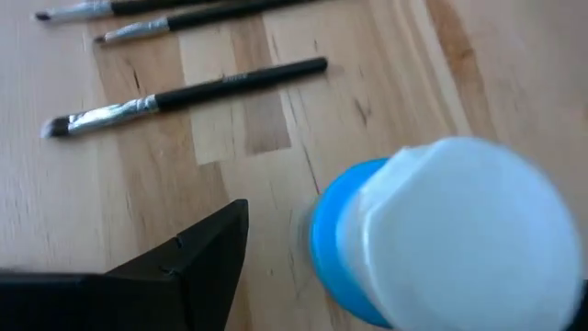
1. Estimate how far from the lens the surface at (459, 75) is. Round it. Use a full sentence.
The surface at (459, 75) sits 15 centimeters from the camera.
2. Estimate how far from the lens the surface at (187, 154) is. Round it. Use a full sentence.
The surface at (187, 154) sits 14 centimeters from the camera.
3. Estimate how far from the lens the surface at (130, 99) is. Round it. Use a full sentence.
The surface at (130, 99) sits 14 centimeters from the camera.
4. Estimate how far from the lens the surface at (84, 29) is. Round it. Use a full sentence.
The surface at (84, 29) sits 15 centimeters from the camera.
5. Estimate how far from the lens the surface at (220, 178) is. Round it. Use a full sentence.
The surface at (220, 178) sits 14 centimeters from the camera.
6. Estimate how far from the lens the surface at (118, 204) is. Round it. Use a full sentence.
The surface at (118, 204) sits 13 centimeters from the camera.
